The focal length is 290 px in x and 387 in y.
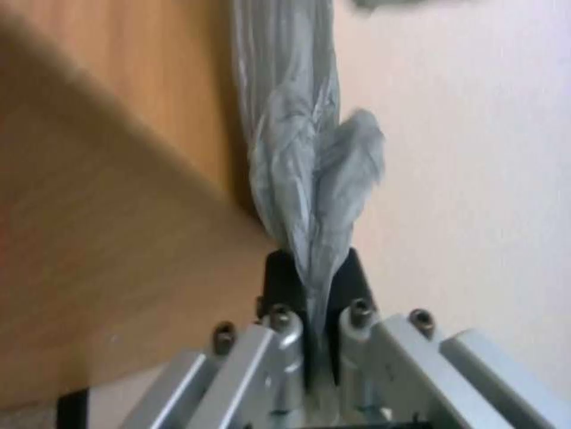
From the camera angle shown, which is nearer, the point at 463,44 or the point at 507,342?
the point at 507,342

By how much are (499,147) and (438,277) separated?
0.121 metres

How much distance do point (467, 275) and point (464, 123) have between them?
125 millimetres

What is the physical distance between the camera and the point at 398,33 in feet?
1.192

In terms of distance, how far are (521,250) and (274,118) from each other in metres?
0.288

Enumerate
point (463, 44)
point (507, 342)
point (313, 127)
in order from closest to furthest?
point (313, 127), point (507, 342), point (463, 44)

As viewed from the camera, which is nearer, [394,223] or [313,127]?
[313,127]

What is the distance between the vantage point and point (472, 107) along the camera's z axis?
315 mm

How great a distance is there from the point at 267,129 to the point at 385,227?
0.246 meters

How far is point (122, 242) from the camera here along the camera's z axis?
0.361ft

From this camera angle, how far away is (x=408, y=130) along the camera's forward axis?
0.333 meters

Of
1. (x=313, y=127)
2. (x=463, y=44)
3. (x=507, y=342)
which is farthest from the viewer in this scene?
(x=463, y=44)

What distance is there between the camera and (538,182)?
0.279m

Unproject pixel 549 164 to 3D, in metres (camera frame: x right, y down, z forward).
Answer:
(0.257, -0.038, 0.279)

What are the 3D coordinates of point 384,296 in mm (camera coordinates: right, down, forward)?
(104, 63, 305)

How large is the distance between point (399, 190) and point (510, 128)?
119mm

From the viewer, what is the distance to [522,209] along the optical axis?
0.279 m

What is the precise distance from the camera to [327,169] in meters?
0.104

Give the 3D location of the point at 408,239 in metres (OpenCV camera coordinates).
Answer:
(0.131, 0.018, 0.308)

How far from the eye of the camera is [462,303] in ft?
0.917

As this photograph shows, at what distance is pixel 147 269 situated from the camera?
0.440ft

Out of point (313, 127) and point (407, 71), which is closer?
point (313, 127)

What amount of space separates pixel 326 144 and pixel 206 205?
48mm
